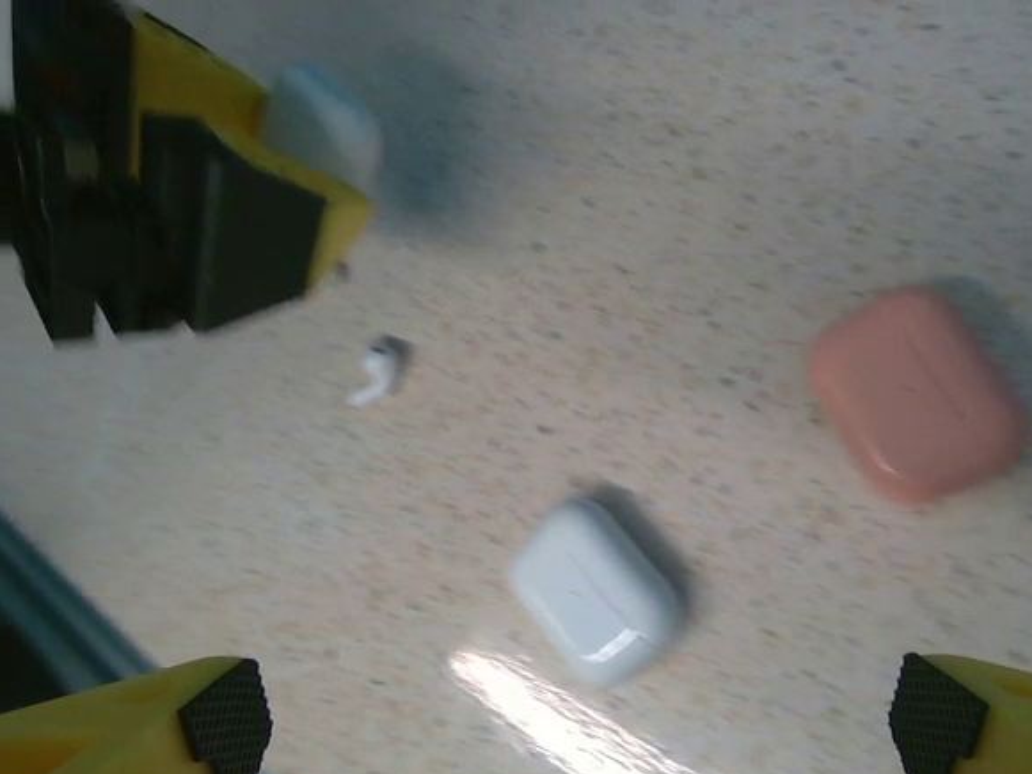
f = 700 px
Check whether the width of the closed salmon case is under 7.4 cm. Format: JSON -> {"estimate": true}
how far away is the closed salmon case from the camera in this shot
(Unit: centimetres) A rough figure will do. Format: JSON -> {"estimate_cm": 19}
